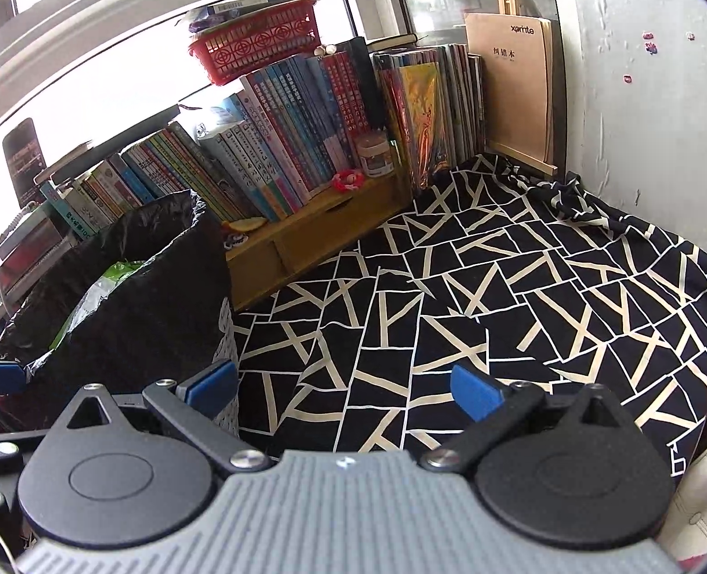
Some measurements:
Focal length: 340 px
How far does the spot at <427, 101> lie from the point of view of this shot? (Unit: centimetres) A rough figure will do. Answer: 49
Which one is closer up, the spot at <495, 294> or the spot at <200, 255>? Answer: spot at <200, 255>
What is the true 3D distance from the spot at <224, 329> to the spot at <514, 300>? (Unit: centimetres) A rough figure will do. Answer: 33
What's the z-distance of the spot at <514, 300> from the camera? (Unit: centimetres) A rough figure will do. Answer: 38
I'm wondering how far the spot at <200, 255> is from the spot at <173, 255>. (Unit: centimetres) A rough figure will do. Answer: 3
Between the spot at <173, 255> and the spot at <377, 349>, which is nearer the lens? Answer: spot at <173, 255>
